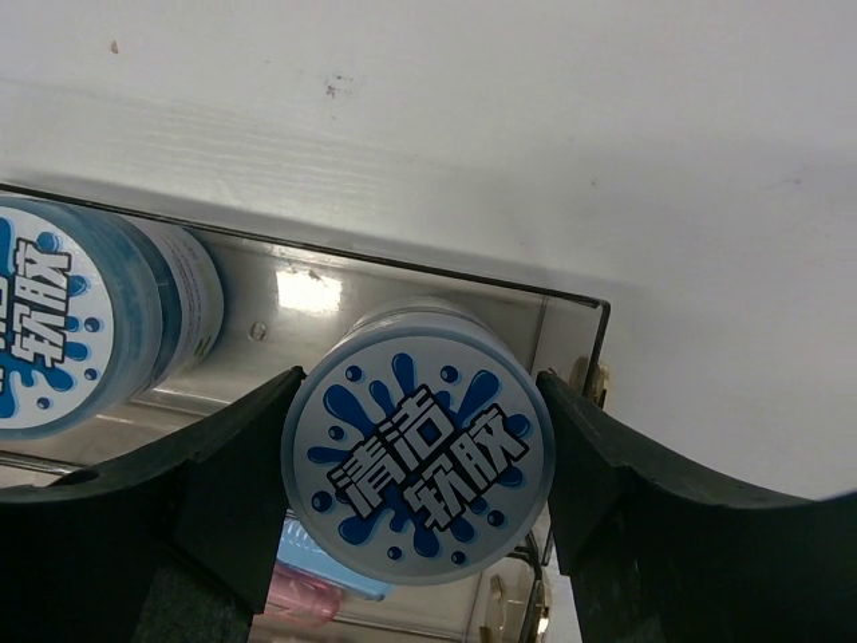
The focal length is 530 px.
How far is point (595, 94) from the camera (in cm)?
19.6
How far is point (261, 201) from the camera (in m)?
0.198
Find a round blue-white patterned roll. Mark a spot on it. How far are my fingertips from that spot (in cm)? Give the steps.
Where the fingertips would meet: pixel (419, 385), depth: about 14.9 cm
Round blue-white patterned roll: pixel (418, 438), depth: about 11.1 cm
Ahead = object depth - fingertip depth = 11.1 - 14.9 = -3.8 cm
Right of the fingertips: about 0.1 cm
Down from the fingertips: about 0.6 cm
Total distance = sqrt(ahead^2 + right^2 + down^2) = sqrt((-3.8)^2 + 0.1^2 + 0.6^2) = 3.8 cm
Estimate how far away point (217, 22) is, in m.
0.190
